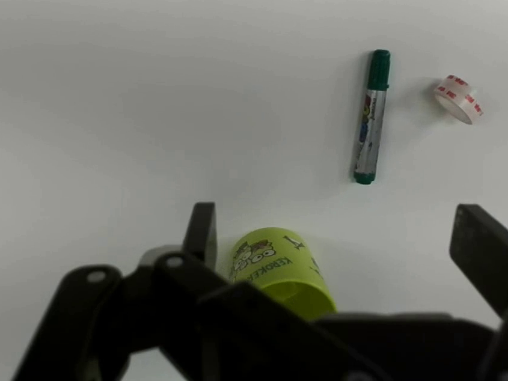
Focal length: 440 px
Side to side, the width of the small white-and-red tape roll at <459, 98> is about 1.7 inches.
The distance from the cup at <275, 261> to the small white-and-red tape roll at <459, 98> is 7.9 inches.
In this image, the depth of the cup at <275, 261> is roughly 14.2 inches.
